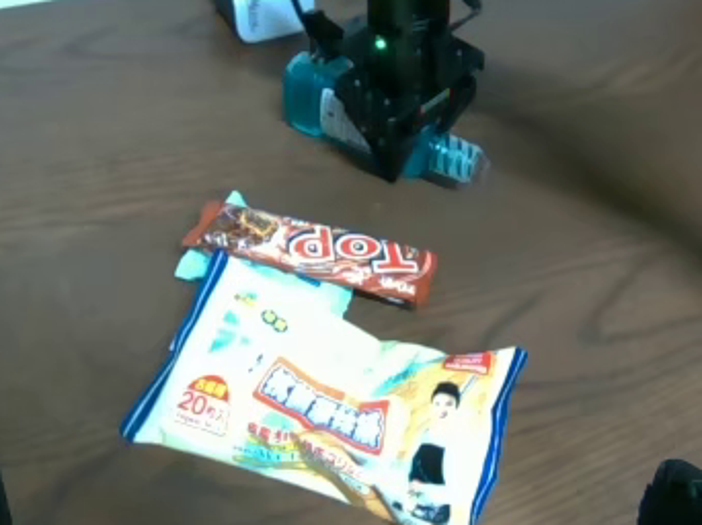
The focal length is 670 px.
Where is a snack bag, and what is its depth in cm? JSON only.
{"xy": [358, 415], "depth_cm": 40.1}
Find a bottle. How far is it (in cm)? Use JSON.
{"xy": [448, 160], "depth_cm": 55.0}
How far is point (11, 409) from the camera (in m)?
0.425
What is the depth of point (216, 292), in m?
0.443
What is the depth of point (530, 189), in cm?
58.1
